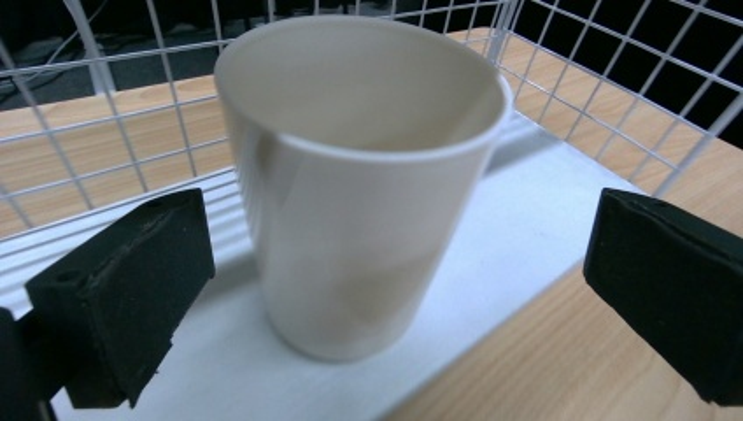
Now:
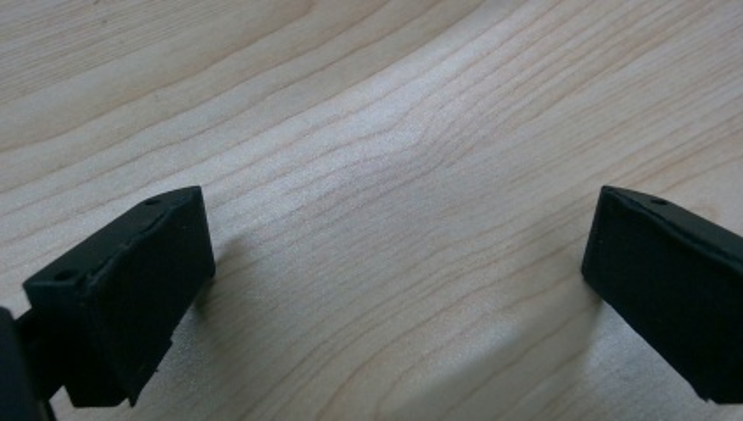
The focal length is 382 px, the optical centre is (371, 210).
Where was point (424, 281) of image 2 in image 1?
out of view
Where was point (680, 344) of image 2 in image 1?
on the gripper
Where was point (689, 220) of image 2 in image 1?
on the gripper
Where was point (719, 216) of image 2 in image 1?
out of view
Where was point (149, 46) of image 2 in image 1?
out of view
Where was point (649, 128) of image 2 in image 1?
out of view
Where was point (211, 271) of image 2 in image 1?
on the gripper
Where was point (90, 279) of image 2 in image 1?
on the gripper
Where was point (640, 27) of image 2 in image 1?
out of view
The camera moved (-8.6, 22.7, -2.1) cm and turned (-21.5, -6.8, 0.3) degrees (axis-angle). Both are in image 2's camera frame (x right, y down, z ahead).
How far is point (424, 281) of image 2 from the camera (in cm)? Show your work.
Same point in image 1: out of view, so can't triangulate
Estimated depth ≈ 9.8 cm
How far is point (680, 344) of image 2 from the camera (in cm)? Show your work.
Same point in image 1: it moves with the camera, so can't triangulate
Estimated depth ≈ 6.4 cm
